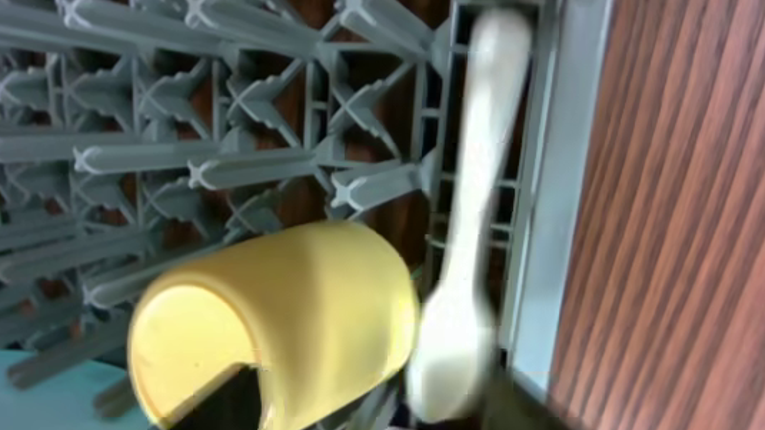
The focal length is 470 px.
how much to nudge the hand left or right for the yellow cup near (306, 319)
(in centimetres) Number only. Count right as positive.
-1.8
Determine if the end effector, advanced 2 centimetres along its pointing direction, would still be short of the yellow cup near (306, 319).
Yes
